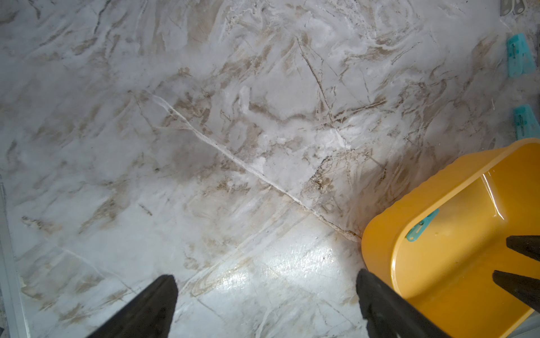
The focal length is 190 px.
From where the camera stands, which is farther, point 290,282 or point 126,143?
point 290,282

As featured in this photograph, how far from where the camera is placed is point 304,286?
0.770 ft

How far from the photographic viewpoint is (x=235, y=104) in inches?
8.65

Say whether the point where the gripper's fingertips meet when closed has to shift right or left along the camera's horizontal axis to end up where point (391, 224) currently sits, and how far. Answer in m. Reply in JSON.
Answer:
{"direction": "right", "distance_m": 0.133}

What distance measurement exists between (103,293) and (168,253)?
73 mm

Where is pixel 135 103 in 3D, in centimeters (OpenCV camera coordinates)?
(-14.1, -7.2, 20.3)

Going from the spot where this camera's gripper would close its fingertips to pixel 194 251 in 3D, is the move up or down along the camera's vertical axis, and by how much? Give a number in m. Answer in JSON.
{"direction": "down", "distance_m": 0.029}

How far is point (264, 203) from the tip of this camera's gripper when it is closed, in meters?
0.132

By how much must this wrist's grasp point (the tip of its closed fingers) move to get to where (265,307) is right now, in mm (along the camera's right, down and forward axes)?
(-3, 97, 132)

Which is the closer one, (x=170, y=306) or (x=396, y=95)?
(x=170, y=306)

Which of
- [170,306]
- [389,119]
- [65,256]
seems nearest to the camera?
[170,306]

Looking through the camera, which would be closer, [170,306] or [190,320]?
[170,306]

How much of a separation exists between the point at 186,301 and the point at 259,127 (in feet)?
0.664

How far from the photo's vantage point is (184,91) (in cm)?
21.1

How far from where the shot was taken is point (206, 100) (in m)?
0.214

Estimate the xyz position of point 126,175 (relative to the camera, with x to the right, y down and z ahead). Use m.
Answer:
(-0.150, 0.000, 0.202)

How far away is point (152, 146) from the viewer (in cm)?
20.6

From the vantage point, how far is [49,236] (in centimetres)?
19.2

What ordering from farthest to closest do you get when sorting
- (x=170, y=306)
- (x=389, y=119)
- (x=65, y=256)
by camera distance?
(x=389, y=119) → (x=65, y=256) → (x=170, y=306)

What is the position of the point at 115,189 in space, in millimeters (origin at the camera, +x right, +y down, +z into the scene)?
(-161, 14, 201)

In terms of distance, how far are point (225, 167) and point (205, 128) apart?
1.81 inches

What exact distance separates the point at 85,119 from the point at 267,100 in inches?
7.56

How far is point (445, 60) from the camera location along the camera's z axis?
0.265m

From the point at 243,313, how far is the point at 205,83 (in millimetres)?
252

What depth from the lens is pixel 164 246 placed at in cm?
20.9

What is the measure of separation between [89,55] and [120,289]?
0.231 metres

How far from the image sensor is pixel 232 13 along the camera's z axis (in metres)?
0.218
